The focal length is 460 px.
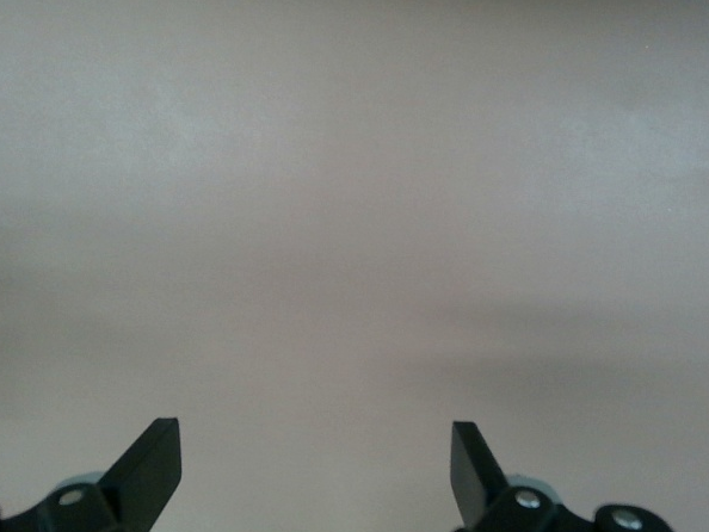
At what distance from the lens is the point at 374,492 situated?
60.0cm

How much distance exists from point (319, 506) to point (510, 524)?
0.575 meters

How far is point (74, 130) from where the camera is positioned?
538mm

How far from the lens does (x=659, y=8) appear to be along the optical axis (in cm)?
52.1

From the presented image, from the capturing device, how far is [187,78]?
1.739 feet

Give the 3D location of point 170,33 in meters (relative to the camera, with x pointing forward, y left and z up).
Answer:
(0.523, 0.212, 0.267)

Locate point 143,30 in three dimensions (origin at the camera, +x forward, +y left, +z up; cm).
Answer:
(52.3, 24.2, 27.1)

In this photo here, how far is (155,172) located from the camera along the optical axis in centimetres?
54.5

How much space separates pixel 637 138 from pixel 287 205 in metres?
0.422

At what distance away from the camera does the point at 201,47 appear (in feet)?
1.724

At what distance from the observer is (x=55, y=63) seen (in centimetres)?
52.8

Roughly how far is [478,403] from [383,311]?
17.0cm

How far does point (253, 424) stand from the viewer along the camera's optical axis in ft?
1.930

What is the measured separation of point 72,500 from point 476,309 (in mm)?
512

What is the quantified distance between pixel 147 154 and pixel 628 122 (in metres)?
0.568

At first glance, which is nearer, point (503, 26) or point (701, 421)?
point (503, 26)

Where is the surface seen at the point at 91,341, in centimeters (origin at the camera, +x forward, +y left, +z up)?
(57.4, 33.0, -9.5)

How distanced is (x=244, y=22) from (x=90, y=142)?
0.230 metres

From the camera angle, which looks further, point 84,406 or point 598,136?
point 84,406

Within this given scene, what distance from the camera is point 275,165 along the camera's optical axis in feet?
1.786
